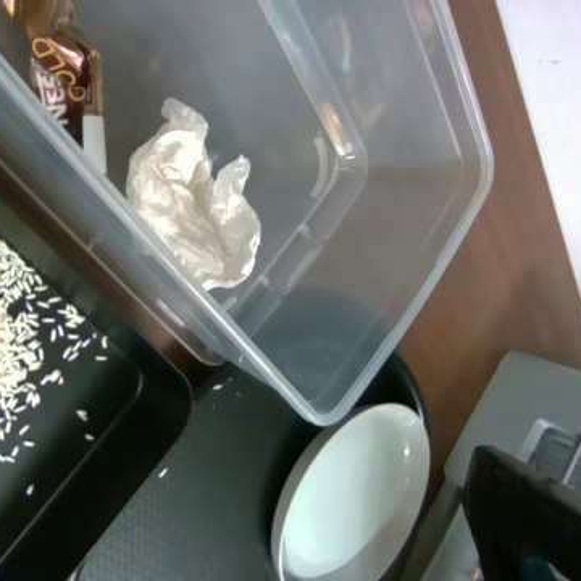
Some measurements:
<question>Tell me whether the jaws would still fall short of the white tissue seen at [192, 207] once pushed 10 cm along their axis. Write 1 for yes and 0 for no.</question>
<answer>1</answer>
